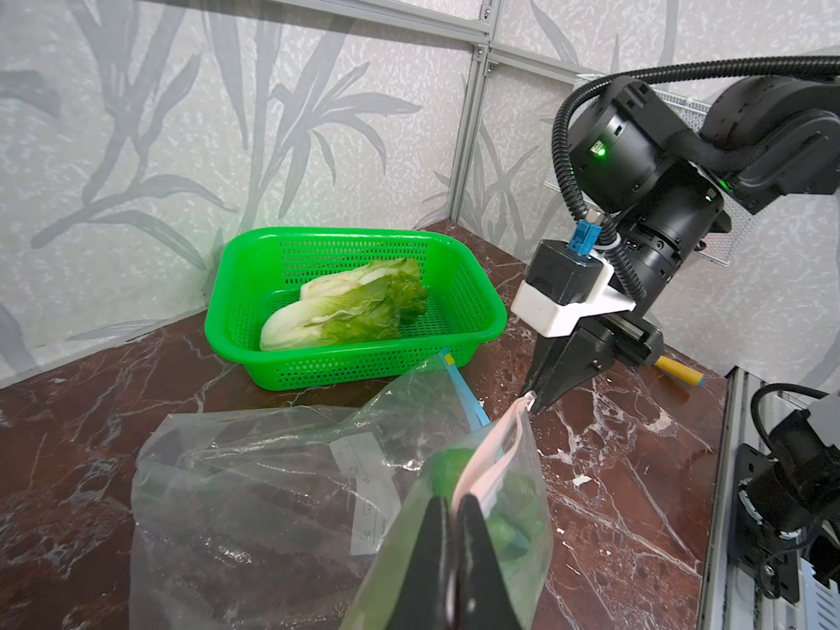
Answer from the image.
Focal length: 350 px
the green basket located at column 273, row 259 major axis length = 15.0 in
